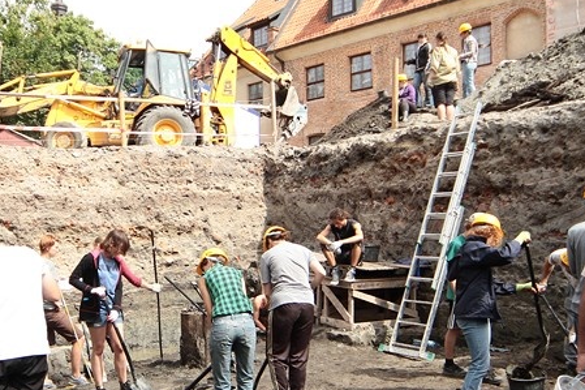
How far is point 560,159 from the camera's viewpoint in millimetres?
9137

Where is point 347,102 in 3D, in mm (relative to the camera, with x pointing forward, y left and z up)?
(25900, -2023, 3631)

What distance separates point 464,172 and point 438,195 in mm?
491

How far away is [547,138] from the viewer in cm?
927

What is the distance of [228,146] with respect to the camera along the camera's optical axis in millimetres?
13251

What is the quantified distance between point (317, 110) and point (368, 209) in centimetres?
1577

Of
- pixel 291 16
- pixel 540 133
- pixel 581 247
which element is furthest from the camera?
pixel 291 16

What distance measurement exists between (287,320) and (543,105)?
25.6 ft

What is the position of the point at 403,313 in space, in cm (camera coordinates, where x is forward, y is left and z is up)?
(962, -159, -177)

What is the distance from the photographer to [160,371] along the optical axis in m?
8.37

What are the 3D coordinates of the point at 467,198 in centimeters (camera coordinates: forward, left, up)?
(993, -251, -8)

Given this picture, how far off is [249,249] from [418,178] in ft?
12.7

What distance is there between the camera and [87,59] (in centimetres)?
3030

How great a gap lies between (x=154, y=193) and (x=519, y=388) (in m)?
7.72

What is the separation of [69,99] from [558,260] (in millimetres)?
8844

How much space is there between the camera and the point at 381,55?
2518 centimetres

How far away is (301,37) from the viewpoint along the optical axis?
27419mm

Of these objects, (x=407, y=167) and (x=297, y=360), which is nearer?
(x=297, y=360)

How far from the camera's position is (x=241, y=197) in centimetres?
1297

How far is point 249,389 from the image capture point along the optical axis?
522 centimetres

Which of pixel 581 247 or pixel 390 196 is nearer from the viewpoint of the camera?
pixel 581 247

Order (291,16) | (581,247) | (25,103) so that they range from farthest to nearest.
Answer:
(291,16), (25,103), (581,247)

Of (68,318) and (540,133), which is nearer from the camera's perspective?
(68,318)
